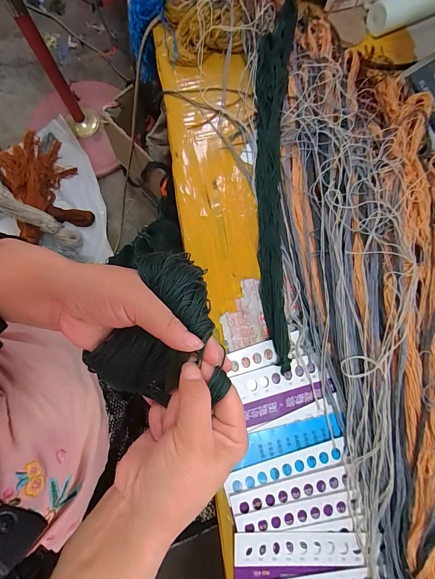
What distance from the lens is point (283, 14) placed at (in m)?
0.410

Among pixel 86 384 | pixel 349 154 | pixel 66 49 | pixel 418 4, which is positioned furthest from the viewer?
pixel 66 49

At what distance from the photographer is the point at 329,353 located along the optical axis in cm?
33.5

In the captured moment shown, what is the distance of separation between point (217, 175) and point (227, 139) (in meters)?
0.051

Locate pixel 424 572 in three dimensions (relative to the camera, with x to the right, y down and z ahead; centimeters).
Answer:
(18.4, 25.5, 28.1)

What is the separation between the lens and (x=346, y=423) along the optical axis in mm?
322

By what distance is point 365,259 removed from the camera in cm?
35.1

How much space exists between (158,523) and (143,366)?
90 mm

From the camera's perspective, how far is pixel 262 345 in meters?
0.340

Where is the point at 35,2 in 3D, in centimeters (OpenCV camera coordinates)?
(-71.2, -111.4, 113.4)

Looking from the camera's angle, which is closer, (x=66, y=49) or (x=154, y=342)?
(x=154, y=342)

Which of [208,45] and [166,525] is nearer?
[166,525]

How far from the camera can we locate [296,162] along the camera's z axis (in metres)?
0.382

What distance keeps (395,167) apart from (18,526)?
46.7 centimetres

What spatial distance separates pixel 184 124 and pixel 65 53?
1.111 m

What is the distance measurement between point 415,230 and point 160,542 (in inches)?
14.78

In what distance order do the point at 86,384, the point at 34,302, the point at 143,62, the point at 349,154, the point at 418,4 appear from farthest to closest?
1. the point at 143,62
2. the point at 418,4
3. the point at 349,154
4. the point at 86,384
5. the point at 34,302

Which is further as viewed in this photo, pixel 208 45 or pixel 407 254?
pixel 208 45

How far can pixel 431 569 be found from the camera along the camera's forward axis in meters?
0.284

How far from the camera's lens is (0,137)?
3.351ft

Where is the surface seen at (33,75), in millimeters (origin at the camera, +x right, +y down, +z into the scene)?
(-705, -812, 1111)

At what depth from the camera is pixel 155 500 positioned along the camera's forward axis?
0.539 feet

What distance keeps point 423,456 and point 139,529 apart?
0.278 meters
